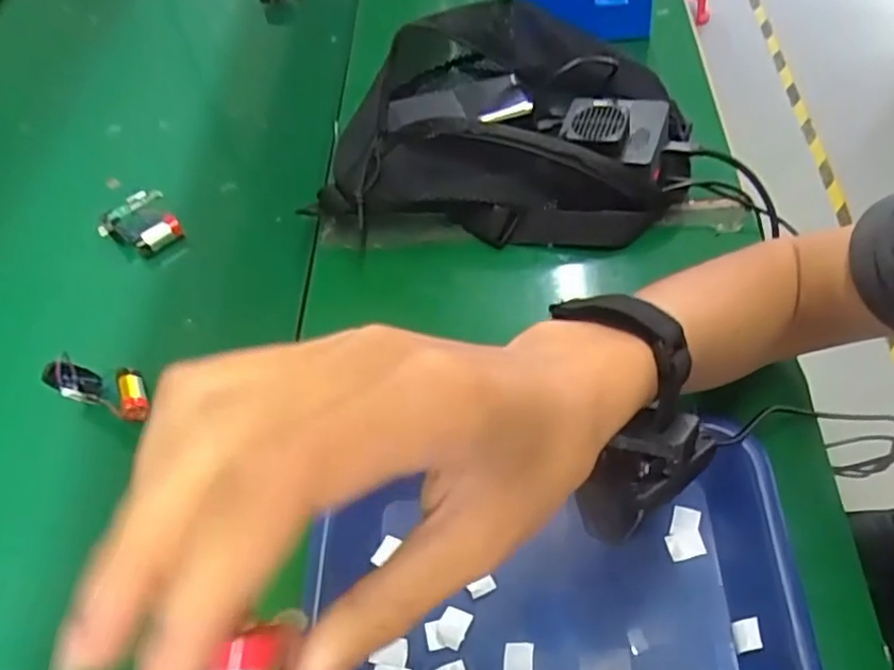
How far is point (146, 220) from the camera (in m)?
0.511
